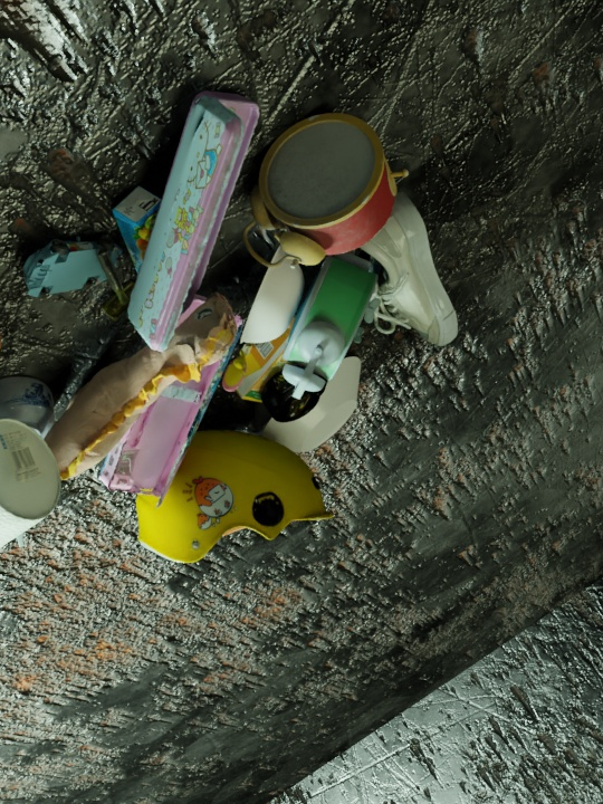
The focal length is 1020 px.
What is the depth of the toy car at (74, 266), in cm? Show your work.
Opposite edges: (22, 267), (119, 272)
Real size across the line of sight ≈ 9.0 cm
Size in pixels = √((119 − 22)² + (272 − 267)²) = 97 px
Depth = focal length × real size / size in pixels = 1020 × 9.0 / 97 = 94.6 cm
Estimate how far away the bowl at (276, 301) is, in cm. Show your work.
Opposite edges: (291, 258), (256, 343)
Real size across the line of sight ≈ 9.6 cm
Size in pixels = √((291 − 256)² + (343 − 258)²) = 92 px
Depth = focal length × real size / size in pixels = 1020 × 9.6 / 92 = 106.4 cm
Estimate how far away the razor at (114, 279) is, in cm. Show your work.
Opposite edges: (112, 246), (118, 318)
Real size across the line of sight ≈ 6.9 cm
Size in pixels = √((118 − 112)² + (318 − 246)²) = 72 px
Depth = focal length × real size / size in pixels = 1020 × 6.9 / 72 = 97.8 cm
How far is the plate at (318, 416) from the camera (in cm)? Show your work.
Opposite edges: (266, 437), (360, 361)
Real size across the line of sight ≈ 15.5 cm
Size in pixels = √((360 − 266)² + (437 − 361)²) = 121 px
Depth = focal length × real size / size in pixels = 1020 × 15.5 / 121 = 130.7 cm
